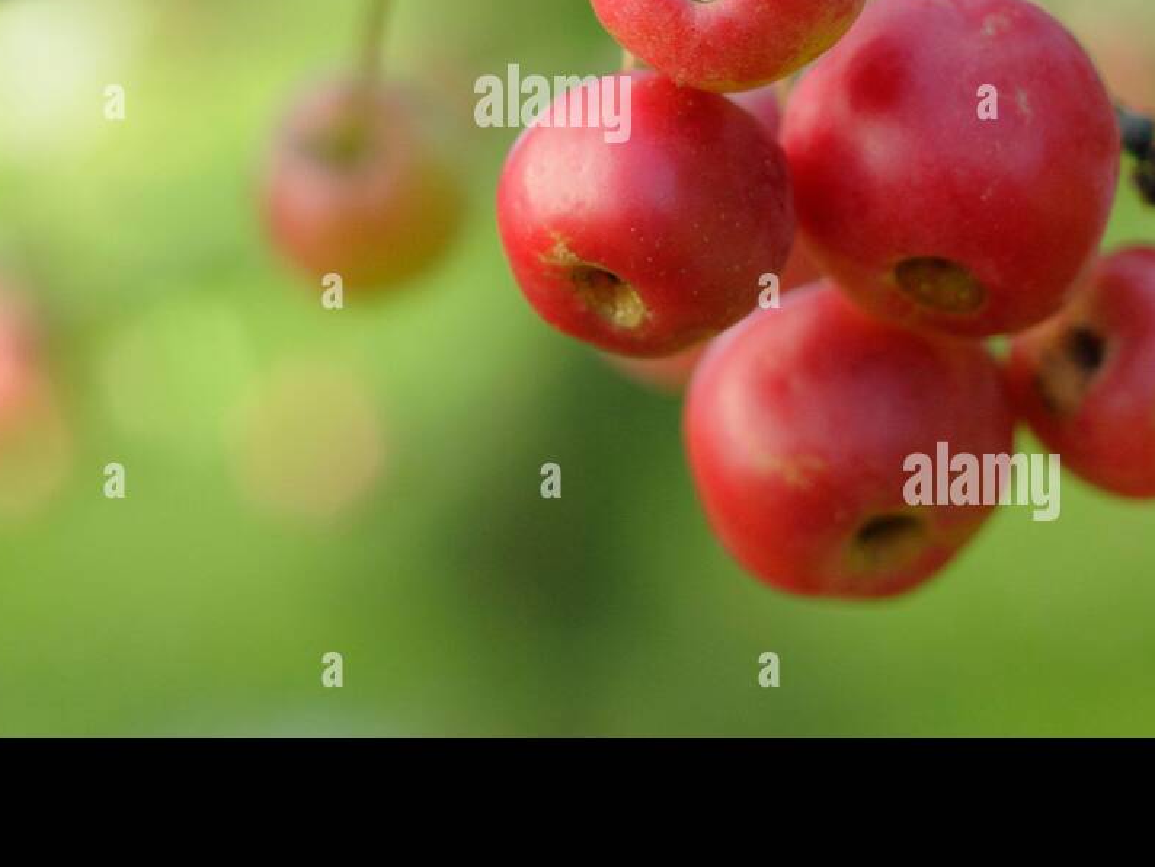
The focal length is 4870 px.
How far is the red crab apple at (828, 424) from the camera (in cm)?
33.2
